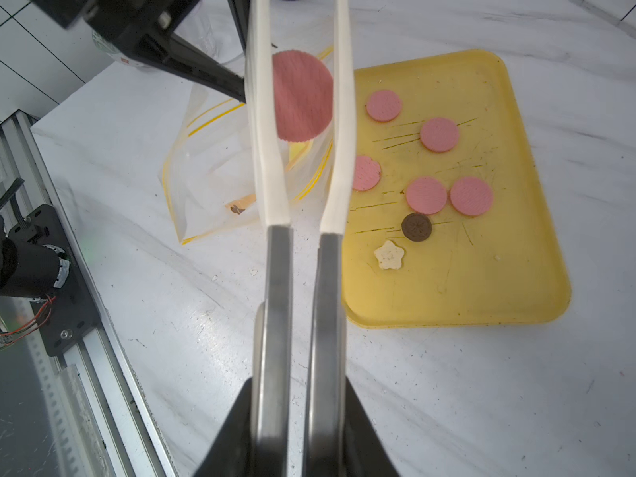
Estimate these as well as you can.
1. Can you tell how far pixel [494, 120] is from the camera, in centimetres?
33.5
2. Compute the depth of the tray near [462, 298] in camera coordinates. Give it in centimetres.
28.6
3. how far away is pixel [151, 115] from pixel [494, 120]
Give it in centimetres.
46.6
